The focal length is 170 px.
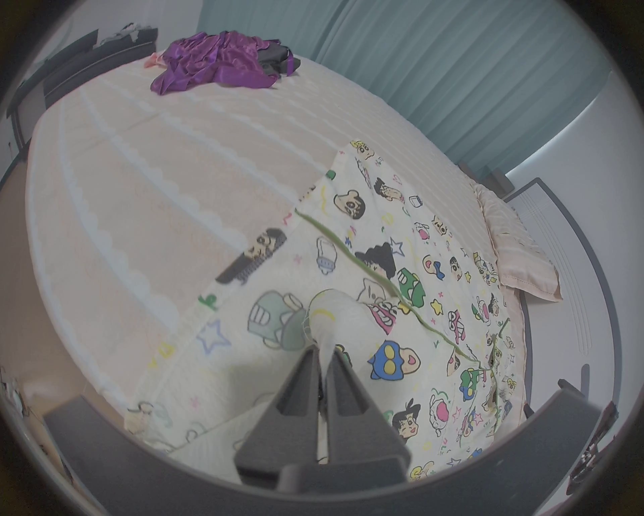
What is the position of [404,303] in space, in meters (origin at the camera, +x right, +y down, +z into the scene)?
(0.088, 0.047, 0.169)

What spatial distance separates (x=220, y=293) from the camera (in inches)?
4.24

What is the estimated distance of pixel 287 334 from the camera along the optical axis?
4.63 inches

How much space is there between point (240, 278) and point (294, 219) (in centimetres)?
7.6

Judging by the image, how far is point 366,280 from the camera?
0.164m

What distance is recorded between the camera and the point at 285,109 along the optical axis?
0.261 metres

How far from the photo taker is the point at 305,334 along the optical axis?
0.402 feet

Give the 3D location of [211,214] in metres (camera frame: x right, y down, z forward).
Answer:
(-0.095, -0.037, 0.134)

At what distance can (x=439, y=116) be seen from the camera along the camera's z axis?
886 millimetres

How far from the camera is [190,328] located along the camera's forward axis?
0.091 m

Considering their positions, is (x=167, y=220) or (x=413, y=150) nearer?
(x=167, y=220)

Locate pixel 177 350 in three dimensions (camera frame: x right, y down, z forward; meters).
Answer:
(-0.090, 0.058, 0.082)

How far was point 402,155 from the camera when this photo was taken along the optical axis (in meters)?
0.396

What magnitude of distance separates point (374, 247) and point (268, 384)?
157 mm

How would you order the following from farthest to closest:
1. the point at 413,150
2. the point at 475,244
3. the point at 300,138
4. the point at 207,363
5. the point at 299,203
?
1. the point at 413,150
2. the point at 475,244
3. the point at 300,138
4. the point at 299,203
5. the point at 207,363

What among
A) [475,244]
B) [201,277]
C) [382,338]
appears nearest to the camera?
[201,277]

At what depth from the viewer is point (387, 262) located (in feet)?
0.586

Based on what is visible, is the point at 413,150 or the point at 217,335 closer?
the point at 217,335

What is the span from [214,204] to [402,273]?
208 millimetres

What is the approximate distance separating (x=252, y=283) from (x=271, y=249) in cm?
3.1

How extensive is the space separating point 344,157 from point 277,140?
0.097m

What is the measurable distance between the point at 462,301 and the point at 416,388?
171mm
